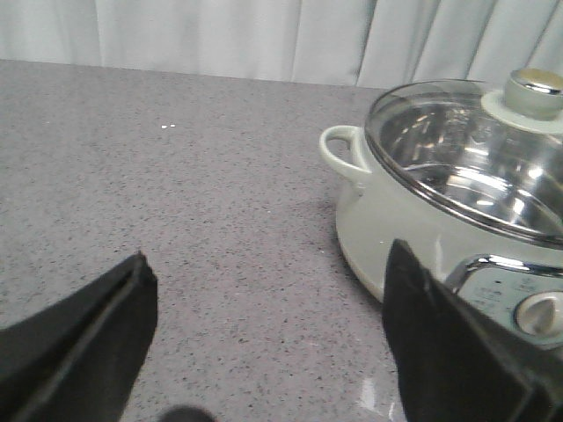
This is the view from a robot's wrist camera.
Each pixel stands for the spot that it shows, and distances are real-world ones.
distance from the spot at pixel (223,265) to the spot at pixel (333,15)	46 cm
the spot at pixel (368,234) range from camera	35 cm
camera range to the spot at pixel (318,223)	46 cm
